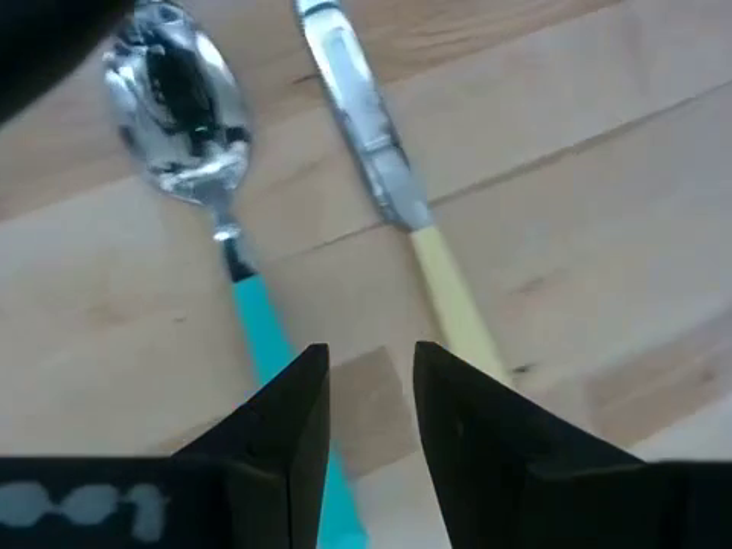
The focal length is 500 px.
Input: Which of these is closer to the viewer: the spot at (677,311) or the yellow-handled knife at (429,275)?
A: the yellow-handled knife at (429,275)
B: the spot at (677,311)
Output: A
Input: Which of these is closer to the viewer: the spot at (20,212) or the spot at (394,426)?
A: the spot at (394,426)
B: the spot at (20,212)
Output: B
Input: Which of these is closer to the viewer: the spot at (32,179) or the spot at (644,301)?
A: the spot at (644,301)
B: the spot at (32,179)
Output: B
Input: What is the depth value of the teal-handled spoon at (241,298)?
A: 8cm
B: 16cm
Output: B
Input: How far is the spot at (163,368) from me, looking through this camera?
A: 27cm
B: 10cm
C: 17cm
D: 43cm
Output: C
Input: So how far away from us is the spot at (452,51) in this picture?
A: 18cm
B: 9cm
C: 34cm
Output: A
